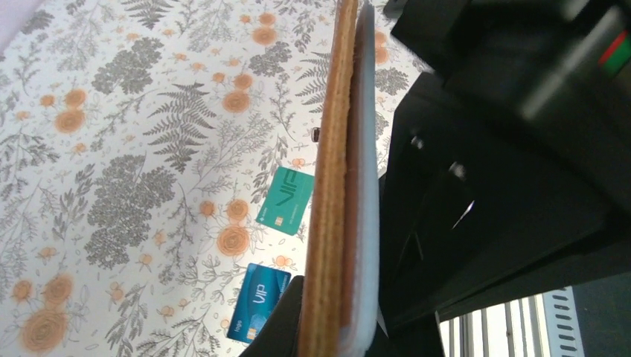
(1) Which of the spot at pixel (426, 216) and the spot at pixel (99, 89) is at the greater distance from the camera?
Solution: the spot at pixel (99, 89)
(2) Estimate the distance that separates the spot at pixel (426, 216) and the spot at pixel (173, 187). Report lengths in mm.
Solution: approximately 389 millimeters
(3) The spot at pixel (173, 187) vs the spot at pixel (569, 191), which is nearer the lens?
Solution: the spot at pixel (569, 191)
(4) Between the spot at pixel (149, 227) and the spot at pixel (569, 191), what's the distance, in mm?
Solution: approximately 434 millimeters
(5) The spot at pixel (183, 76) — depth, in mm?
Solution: approximately 508 millimeters
